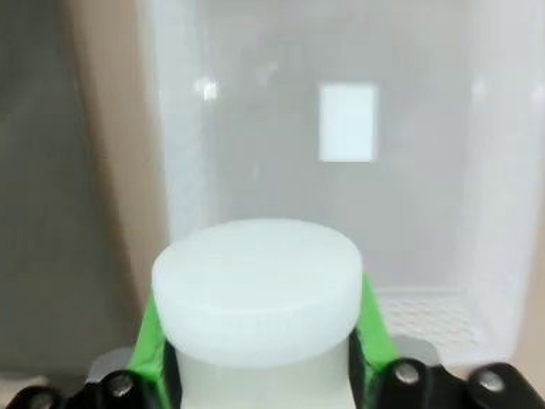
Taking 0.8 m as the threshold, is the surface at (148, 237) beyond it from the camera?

No.

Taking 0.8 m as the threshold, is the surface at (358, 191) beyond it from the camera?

No.

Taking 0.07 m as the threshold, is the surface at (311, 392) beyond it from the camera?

Yes.

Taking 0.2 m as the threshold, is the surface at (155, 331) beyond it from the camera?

No.

